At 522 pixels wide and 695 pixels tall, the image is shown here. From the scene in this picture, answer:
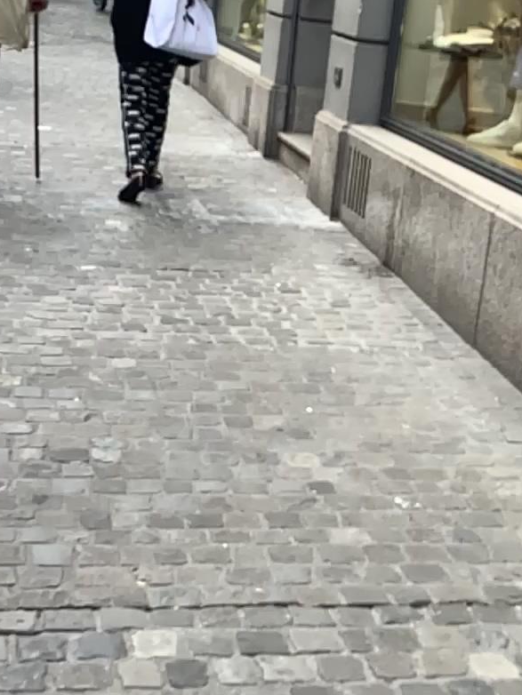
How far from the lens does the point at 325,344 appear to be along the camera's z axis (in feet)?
15.8

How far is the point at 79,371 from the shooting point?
432cm

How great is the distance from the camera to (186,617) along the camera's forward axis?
113 inches

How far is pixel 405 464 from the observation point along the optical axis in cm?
382

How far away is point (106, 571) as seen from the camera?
3041 mm
